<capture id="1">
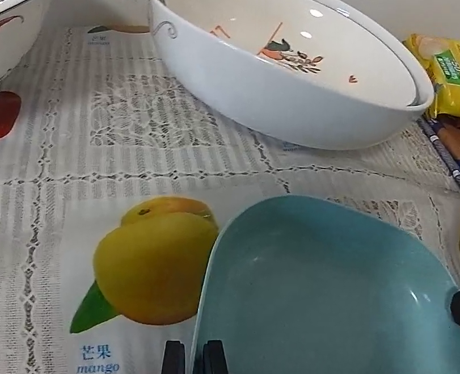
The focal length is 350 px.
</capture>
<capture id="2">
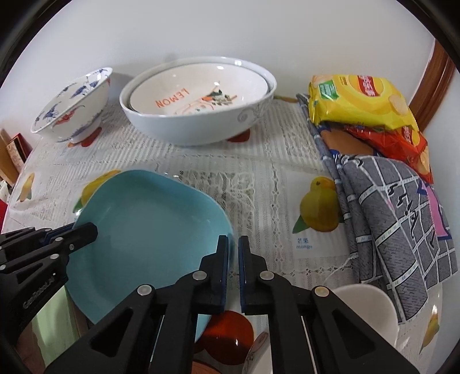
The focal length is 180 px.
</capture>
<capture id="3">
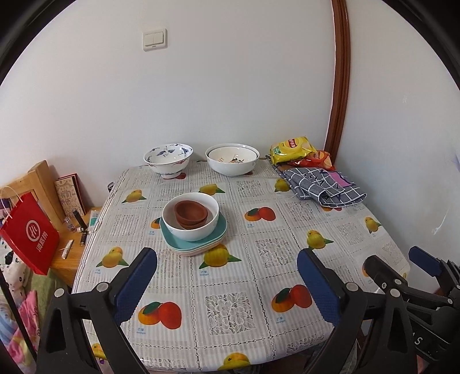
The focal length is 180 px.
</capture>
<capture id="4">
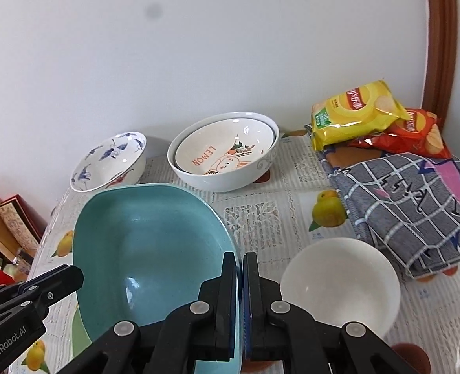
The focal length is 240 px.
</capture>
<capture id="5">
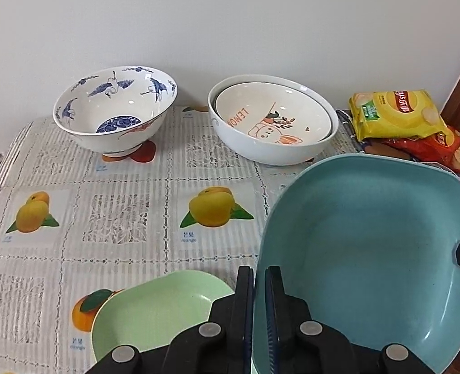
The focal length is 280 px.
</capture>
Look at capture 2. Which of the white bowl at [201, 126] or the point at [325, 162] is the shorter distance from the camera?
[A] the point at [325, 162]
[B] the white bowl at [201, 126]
B
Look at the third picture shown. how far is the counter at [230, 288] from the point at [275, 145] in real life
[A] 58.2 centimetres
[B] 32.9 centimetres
A
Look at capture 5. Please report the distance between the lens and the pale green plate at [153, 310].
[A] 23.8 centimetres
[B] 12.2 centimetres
A
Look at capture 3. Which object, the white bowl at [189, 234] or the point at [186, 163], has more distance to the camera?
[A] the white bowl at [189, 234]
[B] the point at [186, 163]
B
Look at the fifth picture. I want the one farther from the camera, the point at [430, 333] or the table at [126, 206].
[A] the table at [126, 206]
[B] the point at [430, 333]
A
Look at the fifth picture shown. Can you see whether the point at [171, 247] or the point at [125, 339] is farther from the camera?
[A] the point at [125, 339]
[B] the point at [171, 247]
B
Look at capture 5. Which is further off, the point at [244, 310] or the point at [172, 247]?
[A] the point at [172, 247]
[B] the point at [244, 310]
A
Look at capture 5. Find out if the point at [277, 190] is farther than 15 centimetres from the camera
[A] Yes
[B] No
A
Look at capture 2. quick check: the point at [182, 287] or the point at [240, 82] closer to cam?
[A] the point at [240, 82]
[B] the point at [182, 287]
B
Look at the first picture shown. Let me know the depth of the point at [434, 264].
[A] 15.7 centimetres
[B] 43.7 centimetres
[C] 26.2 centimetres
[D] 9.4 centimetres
A
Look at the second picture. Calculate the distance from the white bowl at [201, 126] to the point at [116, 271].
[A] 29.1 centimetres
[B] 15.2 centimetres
B
